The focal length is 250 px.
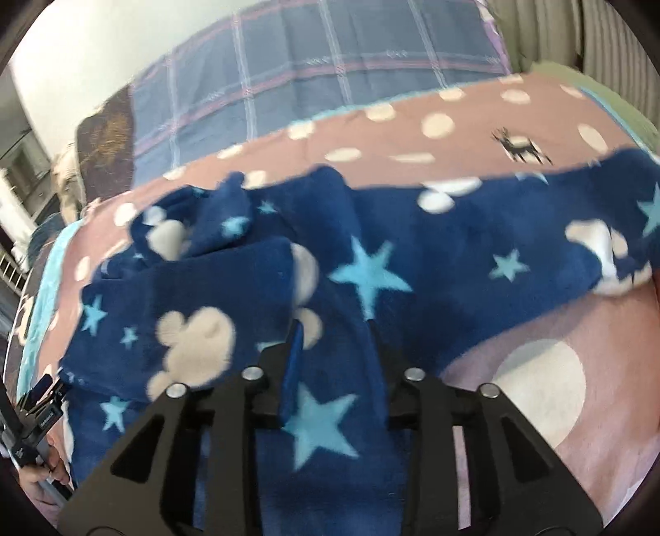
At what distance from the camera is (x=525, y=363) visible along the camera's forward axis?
10.5cm

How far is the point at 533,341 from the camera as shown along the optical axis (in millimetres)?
109

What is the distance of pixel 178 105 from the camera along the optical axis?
0.669 meters

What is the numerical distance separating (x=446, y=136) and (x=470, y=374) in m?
0.410

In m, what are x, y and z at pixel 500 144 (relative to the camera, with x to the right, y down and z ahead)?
(0.275, -0.190, 0.308)

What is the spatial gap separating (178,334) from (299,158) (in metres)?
0.421

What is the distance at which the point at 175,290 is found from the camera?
0.611 feet

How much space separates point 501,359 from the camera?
0.114m

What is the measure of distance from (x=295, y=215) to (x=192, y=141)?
2.472ft

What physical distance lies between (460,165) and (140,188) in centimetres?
78.4

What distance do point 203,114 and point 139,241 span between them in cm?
67.9

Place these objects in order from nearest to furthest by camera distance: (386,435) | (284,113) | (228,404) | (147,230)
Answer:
1. (228,404)
2. (386,435)
3. (147,230)
4. (284,113)

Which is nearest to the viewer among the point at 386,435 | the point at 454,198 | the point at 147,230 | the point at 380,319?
the point at 386,435

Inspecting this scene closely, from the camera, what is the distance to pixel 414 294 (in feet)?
0.476

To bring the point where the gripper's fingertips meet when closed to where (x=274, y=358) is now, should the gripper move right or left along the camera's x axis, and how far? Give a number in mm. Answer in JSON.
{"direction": "left", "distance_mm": 22}

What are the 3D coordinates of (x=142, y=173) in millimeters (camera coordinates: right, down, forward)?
(-730, -344, 738)

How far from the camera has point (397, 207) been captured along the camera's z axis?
0.647ft

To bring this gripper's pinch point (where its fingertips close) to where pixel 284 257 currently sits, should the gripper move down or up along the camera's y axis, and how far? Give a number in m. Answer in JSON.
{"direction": "up", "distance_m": 0.040}

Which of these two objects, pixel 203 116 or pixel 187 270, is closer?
pixel 187 270

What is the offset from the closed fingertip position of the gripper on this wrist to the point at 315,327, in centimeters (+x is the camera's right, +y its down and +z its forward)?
(-1.0, 0.4, 2.5)

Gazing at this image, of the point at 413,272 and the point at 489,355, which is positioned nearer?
the point at 489,355

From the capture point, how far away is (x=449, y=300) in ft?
0.427

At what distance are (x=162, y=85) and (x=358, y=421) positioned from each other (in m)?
1.153

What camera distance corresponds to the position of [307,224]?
19.7cm

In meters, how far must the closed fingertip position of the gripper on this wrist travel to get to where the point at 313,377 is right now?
0.033

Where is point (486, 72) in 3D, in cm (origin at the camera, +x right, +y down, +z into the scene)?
(52.6, -63.7, 54.6)
